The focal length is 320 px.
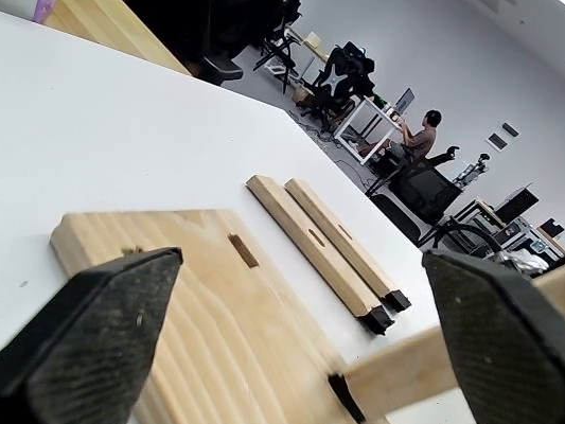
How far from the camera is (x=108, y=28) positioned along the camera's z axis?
51.5 centimetres

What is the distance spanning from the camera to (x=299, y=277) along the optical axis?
13.65 inches

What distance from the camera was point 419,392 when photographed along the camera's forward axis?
0.206 m

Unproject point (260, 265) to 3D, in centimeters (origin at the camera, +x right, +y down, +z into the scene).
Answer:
(-1.9, 4.6, 27.1)

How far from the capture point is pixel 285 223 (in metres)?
0.387

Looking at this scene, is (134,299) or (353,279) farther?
(353,279)

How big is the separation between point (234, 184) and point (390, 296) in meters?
0.241

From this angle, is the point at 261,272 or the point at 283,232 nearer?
the point at 261,272

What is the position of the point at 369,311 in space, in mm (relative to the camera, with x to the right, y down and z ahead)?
(95, 108, 341)

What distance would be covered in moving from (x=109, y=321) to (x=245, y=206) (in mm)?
319

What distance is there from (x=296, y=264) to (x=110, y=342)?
11.98 inches

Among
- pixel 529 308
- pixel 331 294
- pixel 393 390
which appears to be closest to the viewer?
pixel 529 308

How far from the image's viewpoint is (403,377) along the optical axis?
0.685 ft

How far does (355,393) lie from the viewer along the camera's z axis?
8.67 inches

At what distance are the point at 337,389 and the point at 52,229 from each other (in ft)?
0.707

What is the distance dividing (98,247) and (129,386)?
0.449 ft

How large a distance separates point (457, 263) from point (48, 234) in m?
0.221

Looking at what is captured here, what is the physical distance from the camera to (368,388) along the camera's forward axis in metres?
0.217

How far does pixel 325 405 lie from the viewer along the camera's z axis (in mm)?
207

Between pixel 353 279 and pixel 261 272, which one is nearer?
pixel 261 272

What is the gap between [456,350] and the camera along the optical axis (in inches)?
2.97

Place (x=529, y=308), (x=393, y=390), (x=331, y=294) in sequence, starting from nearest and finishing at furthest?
(x=529, y=308), (x=393, y=390), (x=331, y=294)

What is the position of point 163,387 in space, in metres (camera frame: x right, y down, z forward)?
(-0.056, 0.082, 0.149)
